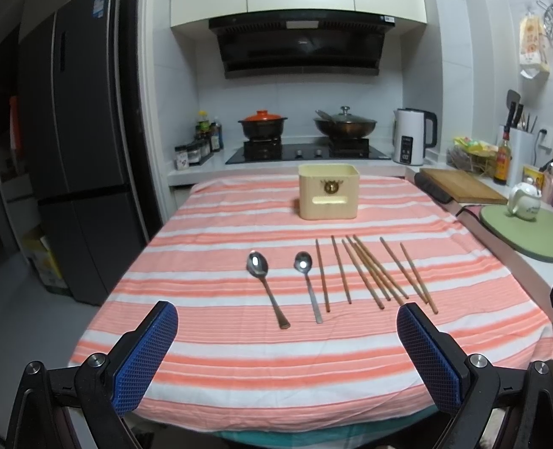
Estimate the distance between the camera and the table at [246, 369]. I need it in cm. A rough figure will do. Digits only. 31
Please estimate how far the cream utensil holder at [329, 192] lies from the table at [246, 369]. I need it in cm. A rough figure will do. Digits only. 49
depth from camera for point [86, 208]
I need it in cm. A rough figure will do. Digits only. 109
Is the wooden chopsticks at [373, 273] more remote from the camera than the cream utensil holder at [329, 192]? No
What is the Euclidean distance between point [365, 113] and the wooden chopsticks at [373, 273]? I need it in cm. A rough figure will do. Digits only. 129
